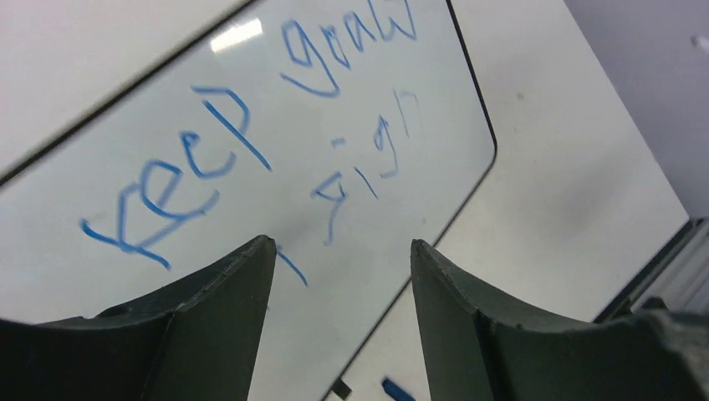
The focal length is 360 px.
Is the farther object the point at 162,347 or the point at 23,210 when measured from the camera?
the point at 23,210

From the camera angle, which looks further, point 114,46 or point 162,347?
point 114,46

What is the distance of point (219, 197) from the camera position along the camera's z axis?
242 mm

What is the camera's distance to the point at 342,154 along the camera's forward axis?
0.300 metres

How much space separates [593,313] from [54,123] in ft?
2.004

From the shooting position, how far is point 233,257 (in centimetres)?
11.6

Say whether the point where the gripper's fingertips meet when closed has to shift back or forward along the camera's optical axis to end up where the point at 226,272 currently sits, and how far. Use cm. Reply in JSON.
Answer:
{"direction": "back", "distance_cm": 4.8}

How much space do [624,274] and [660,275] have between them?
0.077 m

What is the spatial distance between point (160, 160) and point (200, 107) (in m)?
0.041

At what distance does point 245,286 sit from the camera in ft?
0.368

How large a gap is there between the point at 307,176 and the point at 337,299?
0.118 m

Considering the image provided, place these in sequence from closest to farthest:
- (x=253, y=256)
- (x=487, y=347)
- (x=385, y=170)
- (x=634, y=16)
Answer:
(x=487, y=347)
(x=253, y=256)
(x=385, y=170)
(x=634, y=16)

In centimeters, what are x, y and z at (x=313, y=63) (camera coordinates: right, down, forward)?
(-2.9, -10.5, 26.9)

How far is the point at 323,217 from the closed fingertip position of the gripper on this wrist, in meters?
0.150

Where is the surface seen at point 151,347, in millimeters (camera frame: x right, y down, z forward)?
(-35, 25, 62)

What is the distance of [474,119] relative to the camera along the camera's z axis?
414mm

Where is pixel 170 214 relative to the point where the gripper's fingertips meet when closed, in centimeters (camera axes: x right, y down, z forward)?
(-10.9, -1.1, 7.5)

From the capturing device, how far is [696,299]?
56.2 cm

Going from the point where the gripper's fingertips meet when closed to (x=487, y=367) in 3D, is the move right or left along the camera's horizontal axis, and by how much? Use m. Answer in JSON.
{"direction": "right", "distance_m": 0.029}

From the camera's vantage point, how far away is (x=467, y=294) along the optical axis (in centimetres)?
8.7

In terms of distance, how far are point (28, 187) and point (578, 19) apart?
2.421 ft

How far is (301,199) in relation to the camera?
0.282 metres

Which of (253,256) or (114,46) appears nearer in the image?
(253,256)

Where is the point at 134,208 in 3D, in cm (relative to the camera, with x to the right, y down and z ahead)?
(-12.9, 0.2, 21.1)

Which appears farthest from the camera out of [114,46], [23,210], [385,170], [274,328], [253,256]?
[385,170]

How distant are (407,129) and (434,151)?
4.9 cm

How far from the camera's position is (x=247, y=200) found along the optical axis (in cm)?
25.5
